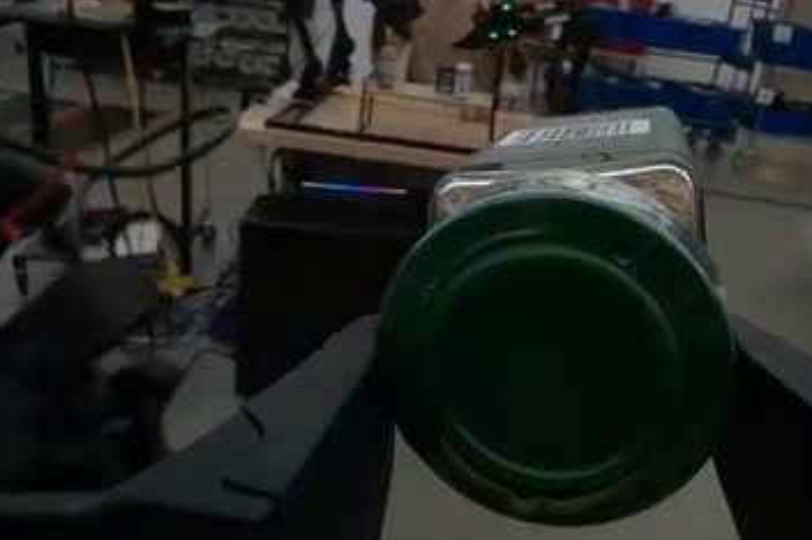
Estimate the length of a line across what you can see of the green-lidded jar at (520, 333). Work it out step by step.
Real size ≈ 4.0 cm
Edge pixels: (394, 363), (718, 289)
Size in pixels = √((718 − 394)² + (363 − 289)²) = 332 px
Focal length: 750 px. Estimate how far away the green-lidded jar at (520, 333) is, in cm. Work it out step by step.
Distance from the camera = focal length × real size / size in pixels = 750 × 4.0 / 332 = 9.0 cm
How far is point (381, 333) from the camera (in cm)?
9.3
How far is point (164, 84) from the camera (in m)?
2.534
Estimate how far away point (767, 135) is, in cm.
535.0
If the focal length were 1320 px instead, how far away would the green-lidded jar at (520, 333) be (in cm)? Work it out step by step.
Distance from the camera = focal length × real size / size in pixels = 1320 × 4.0 / 332 = 15.9 cm
